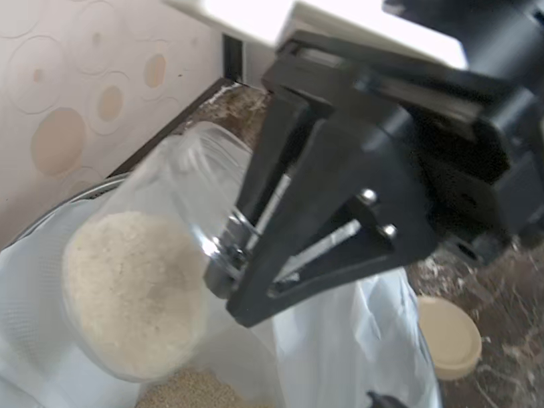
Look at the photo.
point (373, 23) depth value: 14.0 centimeters
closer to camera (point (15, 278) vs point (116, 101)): point (15, 278)
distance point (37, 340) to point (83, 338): 14.1 centimeters
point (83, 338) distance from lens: 19.7 centimeters
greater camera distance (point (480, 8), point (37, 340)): point (37, 340)
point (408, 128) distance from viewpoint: 15.9 centimeters
